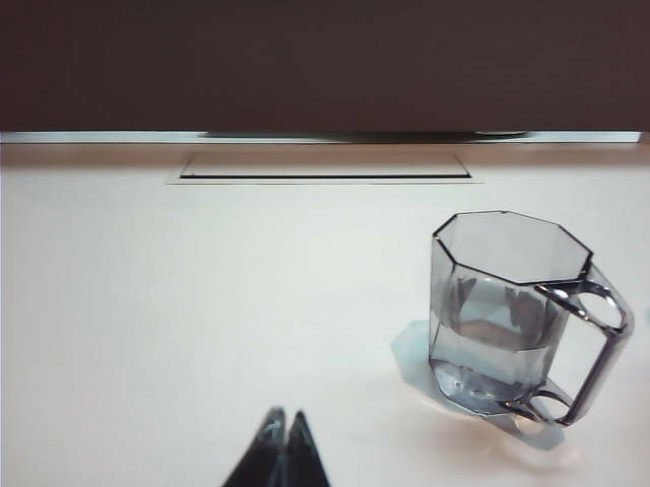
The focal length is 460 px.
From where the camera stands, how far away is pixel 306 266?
0.434 m

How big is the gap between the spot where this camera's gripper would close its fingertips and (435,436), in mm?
206

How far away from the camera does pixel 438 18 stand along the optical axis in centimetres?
62.5

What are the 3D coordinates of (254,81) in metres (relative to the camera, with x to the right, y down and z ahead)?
(-0.116, -0.239, 0.676)

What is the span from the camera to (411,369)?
0.320m

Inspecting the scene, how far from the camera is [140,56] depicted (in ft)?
2.153

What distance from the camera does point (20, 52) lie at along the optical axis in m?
0.652

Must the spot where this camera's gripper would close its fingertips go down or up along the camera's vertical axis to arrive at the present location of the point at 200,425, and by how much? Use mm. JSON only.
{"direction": "down", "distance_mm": 72}

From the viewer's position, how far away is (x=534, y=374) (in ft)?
0.872

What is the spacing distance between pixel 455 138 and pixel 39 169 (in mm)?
623

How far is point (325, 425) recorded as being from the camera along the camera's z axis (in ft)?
0.920

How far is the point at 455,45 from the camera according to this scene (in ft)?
2.115

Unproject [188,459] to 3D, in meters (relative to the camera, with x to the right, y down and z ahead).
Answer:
(-0.082, 0.121, 0.261)

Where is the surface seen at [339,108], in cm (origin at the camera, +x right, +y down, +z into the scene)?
(0.9, -20.7, 69.8)

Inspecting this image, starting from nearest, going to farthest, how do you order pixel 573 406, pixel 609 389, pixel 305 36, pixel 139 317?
pixel 573 406 → pixel 609 389 → pixel 139 317 → pixel 305 36

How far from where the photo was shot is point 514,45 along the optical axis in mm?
644

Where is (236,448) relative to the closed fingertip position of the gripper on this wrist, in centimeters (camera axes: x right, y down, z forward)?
(-4.7, 8.0, 17.2)

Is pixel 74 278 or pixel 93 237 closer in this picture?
pixel 74 278

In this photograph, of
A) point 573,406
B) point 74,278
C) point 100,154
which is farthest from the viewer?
point 100,154

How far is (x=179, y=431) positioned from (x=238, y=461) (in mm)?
43

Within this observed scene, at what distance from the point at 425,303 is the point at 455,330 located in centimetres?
12.2

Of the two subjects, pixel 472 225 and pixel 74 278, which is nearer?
pixel 472 225

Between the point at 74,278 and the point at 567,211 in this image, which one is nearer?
the point at 74,278

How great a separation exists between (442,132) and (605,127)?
0.245m

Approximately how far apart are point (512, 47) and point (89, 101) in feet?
2.032

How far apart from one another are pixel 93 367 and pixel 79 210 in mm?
277

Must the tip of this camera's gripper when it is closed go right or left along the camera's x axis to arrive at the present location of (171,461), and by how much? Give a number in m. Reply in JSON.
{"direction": "left", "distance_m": 0.082}
